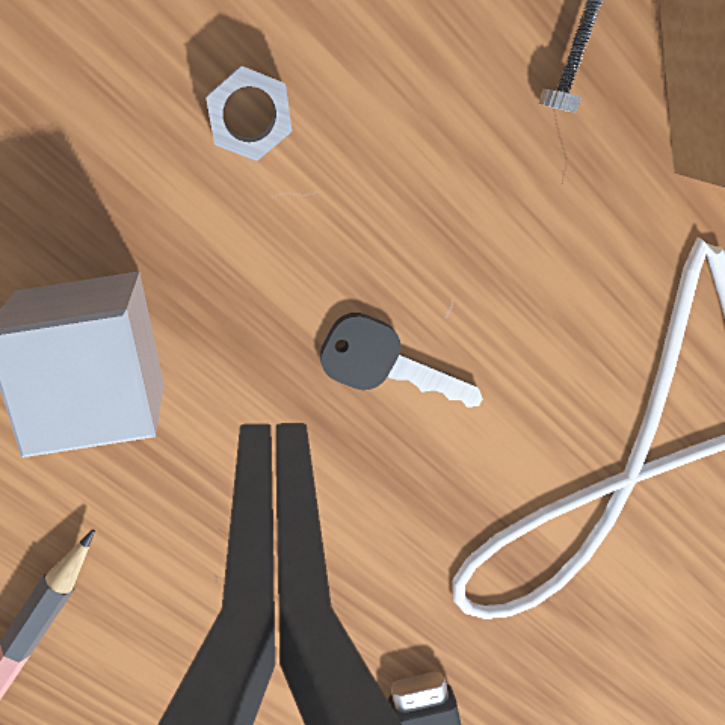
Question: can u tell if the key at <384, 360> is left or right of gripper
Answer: Right.

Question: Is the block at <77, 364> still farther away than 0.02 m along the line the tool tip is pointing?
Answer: Yes.

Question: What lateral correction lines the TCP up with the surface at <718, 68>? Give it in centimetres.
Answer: Right by 10 cm.

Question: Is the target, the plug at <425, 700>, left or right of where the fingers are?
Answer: Right.

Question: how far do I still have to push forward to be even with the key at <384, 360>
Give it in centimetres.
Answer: About 7 cm.

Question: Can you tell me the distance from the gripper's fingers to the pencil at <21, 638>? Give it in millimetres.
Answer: About 155 mm.

